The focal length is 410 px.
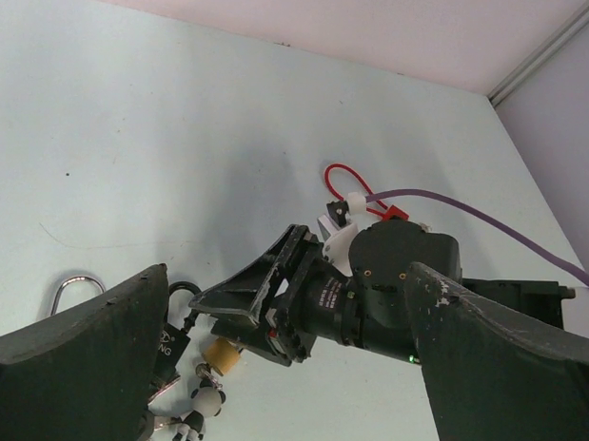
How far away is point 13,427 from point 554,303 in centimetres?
30.4

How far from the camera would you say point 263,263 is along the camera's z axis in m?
0.364

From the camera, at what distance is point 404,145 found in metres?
0.720

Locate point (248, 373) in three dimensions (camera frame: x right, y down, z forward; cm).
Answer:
(-4.6, 15.5, 40.9)

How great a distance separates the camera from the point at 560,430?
0.065 m

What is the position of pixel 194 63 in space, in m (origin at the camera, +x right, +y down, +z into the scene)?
(-0.149, -0.233, 0.605)

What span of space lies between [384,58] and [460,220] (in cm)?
36.1

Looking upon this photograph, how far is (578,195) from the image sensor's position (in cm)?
83.5

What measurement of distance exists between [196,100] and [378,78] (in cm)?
39.4

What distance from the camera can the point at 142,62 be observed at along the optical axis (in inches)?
22.16

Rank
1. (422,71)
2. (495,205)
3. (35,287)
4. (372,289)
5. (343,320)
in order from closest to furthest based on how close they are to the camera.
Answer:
(372,289), (343,320), (35,287), (495,205), (422,71)

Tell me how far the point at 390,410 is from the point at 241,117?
16.76 inches

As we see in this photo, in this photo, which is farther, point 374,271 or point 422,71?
point 422,71

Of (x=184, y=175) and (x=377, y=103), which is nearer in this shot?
(x=184, y=175)

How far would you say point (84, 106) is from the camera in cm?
48.7

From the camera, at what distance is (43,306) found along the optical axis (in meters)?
0.362

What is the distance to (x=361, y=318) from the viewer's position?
31.3 cm

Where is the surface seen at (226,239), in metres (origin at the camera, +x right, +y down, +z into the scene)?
(-0.079, 0.023, 0.476)

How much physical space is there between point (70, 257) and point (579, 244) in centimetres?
90.6

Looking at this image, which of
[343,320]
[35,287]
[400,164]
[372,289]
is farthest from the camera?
[400,164]

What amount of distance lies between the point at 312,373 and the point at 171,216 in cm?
23.3

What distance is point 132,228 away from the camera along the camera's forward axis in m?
0.435

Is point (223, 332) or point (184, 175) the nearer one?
point (223, 332)
